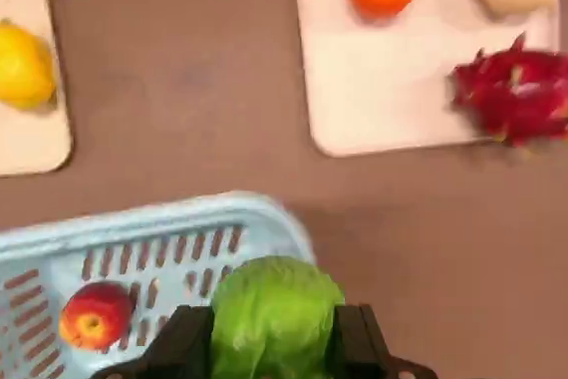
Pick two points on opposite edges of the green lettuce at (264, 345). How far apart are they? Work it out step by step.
Physical size ≈ 3.8 cm
Edges: (211, 342), (327, 349)
Apparent size = √((327 - 211)² + (349 - 342)²) = 116 px
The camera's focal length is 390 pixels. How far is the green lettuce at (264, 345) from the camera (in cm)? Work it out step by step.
Depth = focal length · physical size / apparent size = 390 · 3.8 / 116 = 12.8 cm
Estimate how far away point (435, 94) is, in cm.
46.2
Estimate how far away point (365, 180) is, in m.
0.469
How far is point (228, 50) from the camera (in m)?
0.436
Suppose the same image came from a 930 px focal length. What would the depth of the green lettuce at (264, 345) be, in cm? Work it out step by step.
Depth = focal length · physical size / apparent size = 930 · 3.8 / 116 = 30.5 cm
